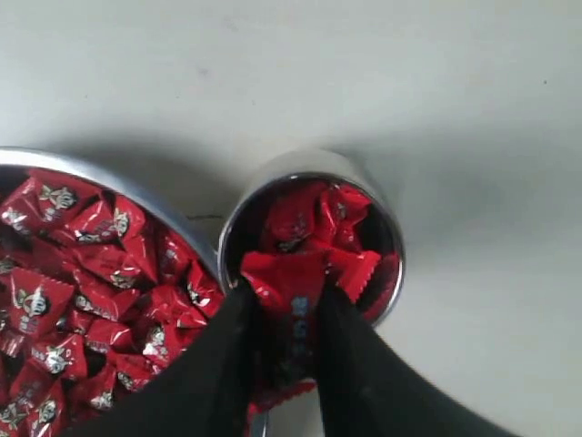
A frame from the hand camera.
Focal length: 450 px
- please estimate depth for the surface at <180, 30>
1. 0.146 m
2. 0.222 m
3. 0.063 m
4. 0.095 m
- 2.
- what is distance between the surface at <478, 212> and the surface at <292, 16>
1. 0.136 m
2. 0.289 m
- 1.
- Depth of the surface at <478, 212> from the viewer?
1. 0.127 m
2. 0.231 m
- 2.
